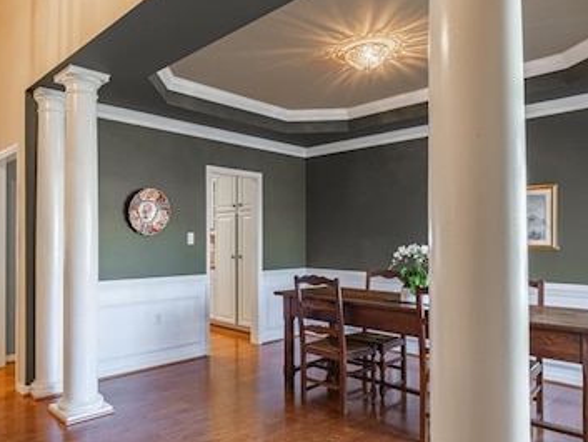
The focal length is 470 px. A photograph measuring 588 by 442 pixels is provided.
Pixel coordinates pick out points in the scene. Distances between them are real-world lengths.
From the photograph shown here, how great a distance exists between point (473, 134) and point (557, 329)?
184 centimetres

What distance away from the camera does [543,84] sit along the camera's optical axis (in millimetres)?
4213

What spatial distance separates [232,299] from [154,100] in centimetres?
316

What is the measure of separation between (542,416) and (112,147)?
3959mm

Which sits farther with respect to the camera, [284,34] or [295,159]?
[295,159]

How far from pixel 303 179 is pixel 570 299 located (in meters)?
3.11

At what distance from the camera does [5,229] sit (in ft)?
14.0

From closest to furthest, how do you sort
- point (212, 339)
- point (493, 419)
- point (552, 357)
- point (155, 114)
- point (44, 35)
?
point (493, 419) → point (552, 357) → point (44, 35) → point (155, 114) → point (212, 339)

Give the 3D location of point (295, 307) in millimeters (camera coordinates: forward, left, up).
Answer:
(3940, 12, -726)

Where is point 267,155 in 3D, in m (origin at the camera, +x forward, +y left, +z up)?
(5.75, 0.36, 0.78)

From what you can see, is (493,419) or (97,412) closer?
(493,419)

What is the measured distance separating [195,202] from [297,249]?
1697 mm

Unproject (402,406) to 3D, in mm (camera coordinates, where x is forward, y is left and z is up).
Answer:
(3621, -773, -1382)

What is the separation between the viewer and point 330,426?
318cm

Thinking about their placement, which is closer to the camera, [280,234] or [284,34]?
[284,34]

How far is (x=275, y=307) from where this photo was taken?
5.78 m

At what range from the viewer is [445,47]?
132 cm

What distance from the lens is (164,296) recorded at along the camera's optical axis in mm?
4564

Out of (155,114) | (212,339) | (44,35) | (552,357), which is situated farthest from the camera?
(212,339)

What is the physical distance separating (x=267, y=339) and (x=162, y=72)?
3231mm

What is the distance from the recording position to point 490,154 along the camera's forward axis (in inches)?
49.7

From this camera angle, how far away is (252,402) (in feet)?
11.6

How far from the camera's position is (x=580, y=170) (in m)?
4.43
